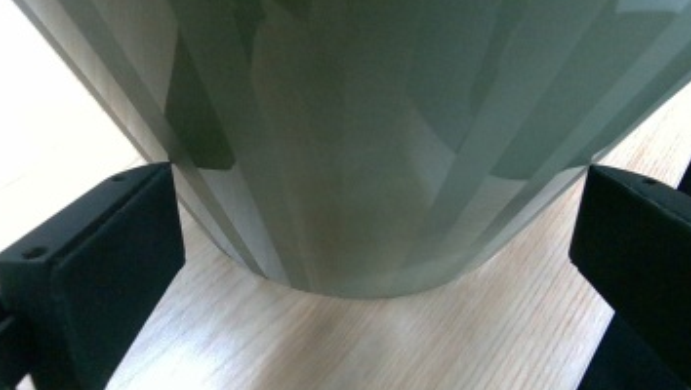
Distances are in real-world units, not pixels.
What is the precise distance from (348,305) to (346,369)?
2.2cm

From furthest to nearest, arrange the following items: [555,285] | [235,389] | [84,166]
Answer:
[84,166]
[555,285]
[235,389]

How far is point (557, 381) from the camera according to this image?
138mm

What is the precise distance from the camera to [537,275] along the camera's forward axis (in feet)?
0.515

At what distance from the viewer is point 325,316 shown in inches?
5.80

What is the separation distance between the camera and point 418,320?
0.147 metres

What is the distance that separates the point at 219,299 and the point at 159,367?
0.028 meters

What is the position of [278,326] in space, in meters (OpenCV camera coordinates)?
(-0.023, 0.045, 0.145)

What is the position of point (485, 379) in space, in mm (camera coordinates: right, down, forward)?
(46, 60, 138)

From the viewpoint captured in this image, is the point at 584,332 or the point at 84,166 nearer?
the point at 584,332

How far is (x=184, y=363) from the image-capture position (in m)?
0.138

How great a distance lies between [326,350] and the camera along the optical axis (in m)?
0.141

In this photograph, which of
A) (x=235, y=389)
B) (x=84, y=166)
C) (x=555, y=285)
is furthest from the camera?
(x=84, y=166)

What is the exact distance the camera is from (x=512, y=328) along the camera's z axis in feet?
0.481

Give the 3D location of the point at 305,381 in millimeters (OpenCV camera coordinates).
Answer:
(-13, 60, 136)

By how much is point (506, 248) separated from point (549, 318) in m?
0.029

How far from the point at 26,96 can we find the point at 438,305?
8.10 inches

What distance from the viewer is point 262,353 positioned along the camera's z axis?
14.1 centimetres

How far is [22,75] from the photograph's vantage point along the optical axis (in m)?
0.205

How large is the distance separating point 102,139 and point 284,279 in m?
0.108

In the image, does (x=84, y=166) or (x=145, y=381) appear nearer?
(x=145, y=381)

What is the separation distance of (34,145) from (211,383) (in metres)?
0.131
